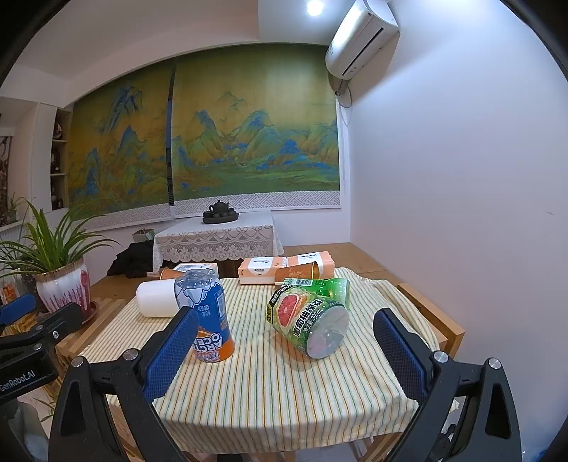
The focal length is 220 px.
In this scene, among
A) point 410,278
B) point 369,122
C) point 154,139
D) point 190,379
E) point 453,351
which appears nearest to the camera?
point 190,379

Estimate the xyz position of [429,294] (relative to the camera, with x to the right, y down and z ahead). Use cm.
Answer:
(73.1, 24.2, 91.4)

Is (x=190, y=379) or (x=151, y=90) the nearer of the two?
(x=190, y=379)

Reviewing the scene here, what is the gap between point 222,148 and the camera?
5.541ft

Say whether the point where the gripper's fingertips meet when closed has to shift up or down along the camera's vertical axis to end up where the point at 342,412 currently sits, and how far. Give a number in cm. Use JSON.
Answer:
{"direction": "down", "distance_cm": 15.0}

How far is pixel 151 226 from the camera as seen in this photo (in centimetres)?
177.3

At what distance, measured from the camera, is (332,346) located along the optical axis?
11.21 inches

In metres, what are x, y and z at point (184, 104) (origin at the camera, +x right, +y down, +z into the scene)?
(-0.909, -1.284, 1.520)

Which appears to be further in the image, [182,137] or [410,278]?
[182,137]

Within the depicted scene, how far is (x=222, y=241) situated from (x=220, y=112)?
1.228 metres

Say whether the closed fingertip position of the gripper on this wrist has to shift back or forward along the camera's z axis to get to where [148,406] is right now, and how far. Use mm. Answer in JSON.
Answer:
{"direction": "back", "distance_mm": 89}

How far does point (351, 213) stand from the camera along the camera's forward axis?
189.7 centimetres

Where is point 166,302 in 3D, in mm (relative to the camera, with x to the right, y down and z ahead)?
(-217, 103, 350)

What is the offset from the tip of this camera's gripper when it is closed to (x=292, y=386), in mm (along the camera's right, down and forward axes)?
(9, 139, 106)

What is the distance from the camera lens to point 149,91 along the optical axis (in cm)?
140.8

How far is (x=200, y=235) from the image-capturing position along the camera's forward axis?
116.4 centimetres

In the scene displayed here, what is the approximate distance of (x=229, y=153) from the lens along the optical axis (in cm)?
170.9

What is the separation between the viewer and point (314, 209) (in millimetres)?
1906

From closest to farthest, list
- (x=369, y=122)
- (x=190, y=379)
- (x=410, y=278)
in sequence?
(x=190, y=379)
(x=410, y=278)
(x=369, y=122)

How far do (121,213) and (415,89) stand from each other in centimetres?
251.7

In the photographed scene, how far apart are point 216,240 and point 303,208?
94.7 centimetres

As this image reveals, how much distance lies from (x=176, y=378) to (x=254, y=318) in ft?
0.611

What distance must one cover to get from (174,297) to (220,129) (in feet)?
5.664

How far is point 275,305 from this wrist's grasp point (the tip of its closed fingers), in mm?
190

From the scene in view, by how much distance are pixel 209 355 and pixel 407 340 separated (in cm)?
27.6

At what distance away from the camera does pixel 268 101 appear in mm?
1604

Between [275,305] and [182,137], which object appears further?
[182,137]
